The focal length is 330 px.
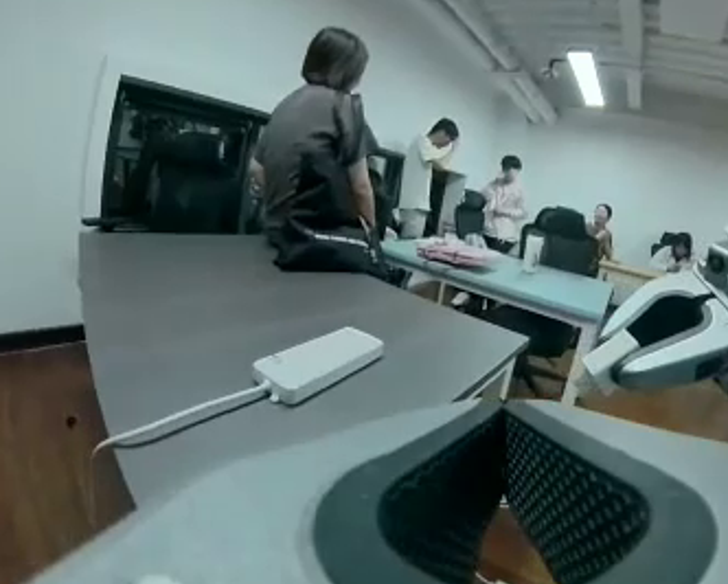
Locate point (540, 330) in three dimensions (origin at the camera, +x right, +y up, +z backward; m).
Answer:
(0.837, -0.212, -1.457)

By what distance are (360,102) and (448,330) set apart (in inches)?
30.94

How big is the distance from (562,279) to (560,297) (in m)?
0.372

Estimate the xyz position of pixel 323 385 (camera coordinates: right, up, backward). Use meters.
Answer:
(-0.061, -0.133, -0.498)

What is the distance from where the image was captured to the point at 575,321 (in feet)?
3.357

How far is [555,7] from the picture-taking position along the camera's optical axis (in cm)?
177.4

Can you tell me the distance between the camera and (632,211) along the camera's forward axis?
286.2 cm

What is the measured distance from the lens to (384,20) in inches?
88.50

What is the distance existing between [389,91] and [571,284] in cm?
223.6

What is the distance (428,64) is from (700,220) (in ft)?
11.388

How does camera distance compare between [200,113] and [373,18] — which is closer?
[200,113]

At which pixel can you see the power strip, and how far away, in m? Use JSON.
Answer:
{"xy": [316, 363], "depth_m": 0.518}

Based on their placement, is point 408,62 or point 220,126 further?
point 408,62

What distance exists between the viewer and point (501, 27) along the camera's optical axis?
7.804 feet

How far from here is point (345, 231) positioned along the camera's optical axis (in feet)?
3.651

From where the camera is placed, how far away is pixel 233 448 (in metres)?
0.373

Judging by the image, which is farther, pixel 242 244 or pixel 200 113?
pixel 200 113

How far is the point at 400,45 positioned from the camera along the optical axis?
2.438 m
